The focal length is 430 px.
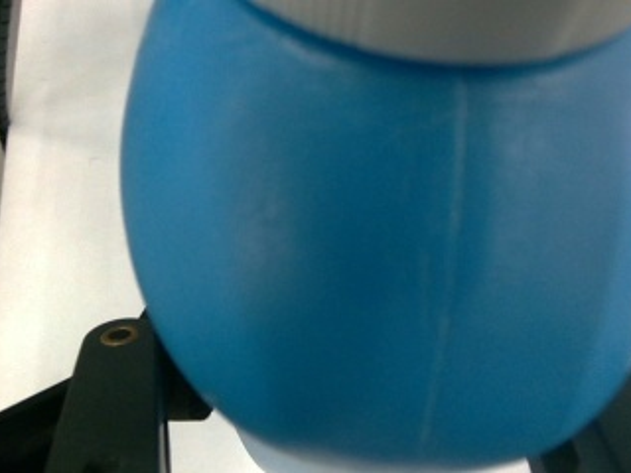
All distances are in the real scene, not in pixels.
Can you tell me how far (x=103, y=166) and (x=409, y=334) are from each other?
28.5 cm

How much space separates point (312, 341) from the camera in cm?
6.0

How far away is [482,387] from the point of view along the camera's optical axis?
62 millimetres

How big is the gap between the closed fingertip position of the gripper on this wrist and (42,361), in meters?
0.197

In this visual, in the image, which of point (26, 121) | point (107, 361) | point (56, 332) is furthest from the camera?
point (26, 121)

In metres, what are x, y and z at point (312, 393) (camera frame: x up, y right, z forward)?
(-0.023, -0.001, 0.063)

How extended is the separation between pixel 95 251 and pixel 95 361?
20.8cm

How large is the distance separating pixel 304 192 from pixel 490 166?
23 mm

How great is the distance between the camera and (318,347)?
0.060m

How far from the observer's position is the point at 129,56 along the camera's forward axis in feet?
1.114

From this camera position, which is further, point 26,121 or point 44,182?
point 26,121

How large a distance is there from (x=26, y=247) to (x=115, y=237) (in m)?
0.055

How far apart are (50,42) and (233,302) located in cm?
39.4

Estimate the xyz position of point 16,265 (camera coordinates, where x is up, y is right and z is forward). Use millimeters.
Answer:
(-18, -183, 249)

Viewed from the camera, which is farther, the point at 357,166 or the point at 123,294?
the point at 123,294

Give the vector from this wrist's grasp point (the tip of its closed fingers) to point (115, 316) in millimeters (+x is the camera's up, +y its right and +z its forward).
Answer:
(-40, -116, 126)

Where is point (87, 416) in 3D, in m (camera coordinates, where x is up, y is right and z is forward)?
(-0.026, -0.033, 0.060)

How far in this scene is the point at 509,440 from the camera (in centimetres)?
6.6

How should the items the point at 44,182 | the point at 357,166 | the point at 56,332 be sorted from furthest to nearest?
1. the point at 44,182
2. the point at 56,332
3. the point at 357,166

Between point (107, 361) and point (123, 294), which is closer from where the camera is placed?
point (107, 361)

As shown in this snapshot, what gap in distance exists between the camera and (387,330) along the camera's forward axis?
5.9 cm

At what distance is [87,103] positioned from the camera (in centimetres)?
31.3

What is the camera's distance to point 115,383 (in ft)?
0.223

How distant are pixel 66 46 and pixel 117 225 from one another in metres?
0.189

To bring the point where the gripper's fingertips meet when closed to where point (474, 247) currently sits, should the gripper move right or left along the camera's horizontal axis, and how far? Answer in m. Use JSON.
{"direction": "right", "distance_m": 0.019}

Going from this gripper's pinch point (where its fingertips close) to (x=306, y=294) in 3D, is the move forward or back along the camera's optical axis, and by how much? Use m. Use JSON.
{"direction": "back", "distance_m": 0.055}

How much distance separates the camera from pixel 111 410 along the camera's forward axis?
0.202 feet
